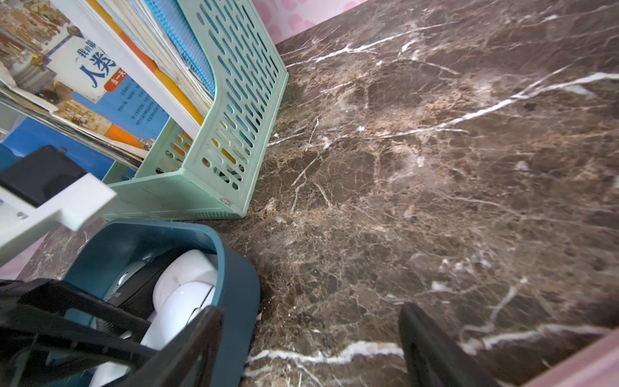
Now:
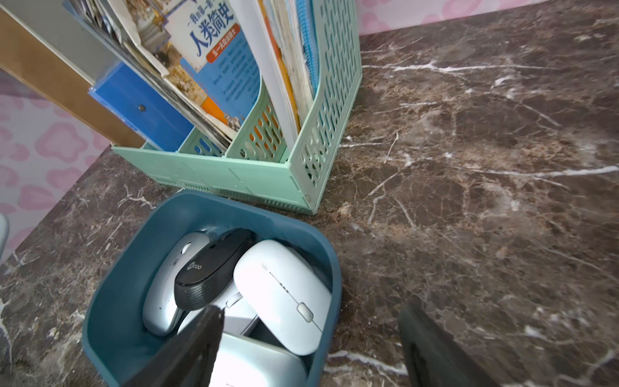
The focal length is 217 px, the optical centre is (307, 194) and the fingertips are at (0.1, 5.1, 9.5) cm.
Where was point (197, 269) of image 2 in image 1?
[116, 297]
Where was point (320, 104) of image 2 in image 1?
[225, 107]
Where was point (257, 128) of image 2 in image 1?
[175, 145]
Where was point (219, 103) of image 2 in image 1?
[127, 128]
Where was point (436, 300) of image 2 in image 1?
[350, 275]
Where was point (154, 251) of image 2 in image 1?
[97, 288]
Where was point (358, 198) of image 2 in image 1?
[282, 191]
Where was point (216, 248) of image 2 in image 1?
[140, 272]
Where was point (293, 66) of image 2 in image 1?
[176, 75]
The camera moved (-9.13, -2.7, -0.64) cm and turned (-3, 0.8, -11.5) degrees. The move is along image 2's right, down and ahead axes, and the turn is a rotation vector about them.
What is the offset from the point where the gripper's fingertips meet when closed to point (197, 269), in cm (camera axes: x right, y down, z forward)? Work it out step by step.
Same point in image 1: (116, 297)
Lens distortion: small
Corrected for the turn = (116, 297) rotated by (3, -0.8, 11.5) degrees = (99, 245)
Parallax in x = 99 - 197 = -98 px
Pixels from centre = 99 - 307 = -208 px
Depth = (focal length · move right - pixels from centre · move ahead) / parallax = (217 · (-9.13) - (-208) · (-0.64)) / (-98) = (-1981.21 - 133.12) / (-98) = -2114.33 / (-98) = 21.6 cm
Right of the camera ≈ -11.0 cm
Down from the camera ≈ 7.0 cm
From the fingertips = (right, down, depth) - fingertips = (-11.0, 7.0, 21.6) - (0.1, 5.1, 9.5) = (-11.1, 1.9, 12.1) cm
Would closing now pinch that exact spot? no
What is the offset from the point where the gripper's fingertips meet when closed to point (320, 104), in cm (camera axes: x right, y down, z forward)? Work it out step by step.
Same point in image 1: (225, 107)
Lens distortion: small
Corrected for the turn = (225, 107) rotated by (3, -0.8, 11.5) degrees = (240, 78)
Parallax in x = 240 - 320 = -80 px
Pixels from centre = 240 - 307 = -67 px
Depth = (focal length · move right - pixels from centre · move ahead) / parallax = (217 · (-9.13) - (-67) · (-0.64)) / (-80) = (-1981.21 - 42.88) / (-80) = -2024.09 / (-80) = 25.3 cm
Right of the camera ≈ 1.6 cm
Down from the camera ≈ -9.7 cm
From the fingertips = (right, down, depth) - fingertips = (1.6, -9.7, 25.3) - (0.1, 5.1, 9.5) = (1.5, -14.8, 15.8) cm
Would closing now pinch that exact spot? no
